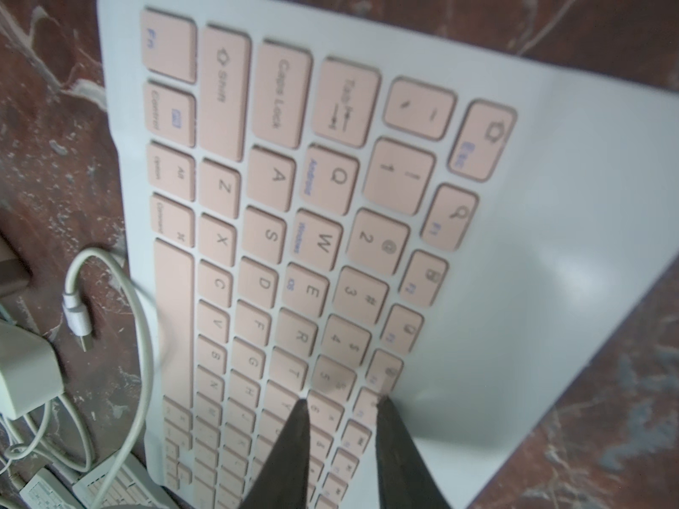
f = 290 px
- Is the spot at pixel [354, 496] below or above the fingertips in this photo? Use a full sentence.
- The spot at pixel [354, 496] appears below the fingertips in the photo.
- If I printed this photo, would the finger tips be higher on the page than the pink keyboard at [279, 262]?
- No.
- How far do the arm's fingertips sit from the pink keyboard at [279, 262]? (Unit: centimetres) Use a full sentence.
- Distance from the claw tips to the pink keyboard at [279, 262] is estimated at 5.1 centimetres.
